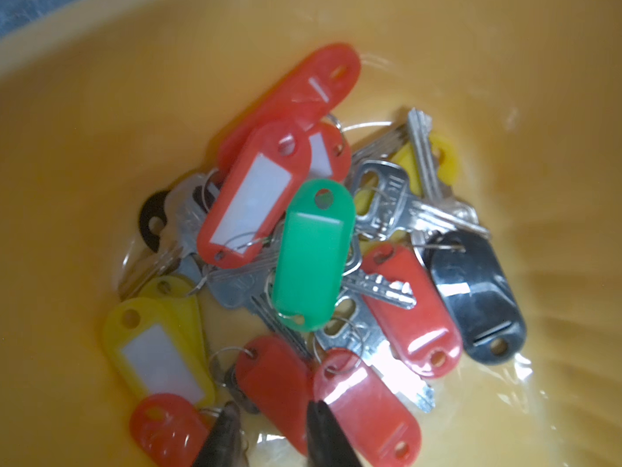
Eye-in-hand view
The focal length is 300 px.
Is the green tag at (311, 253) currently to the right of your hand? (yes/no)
yes

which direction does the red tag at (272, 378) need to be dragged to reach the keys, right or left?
right

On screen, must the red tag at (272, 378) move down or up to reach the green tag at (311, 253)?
up

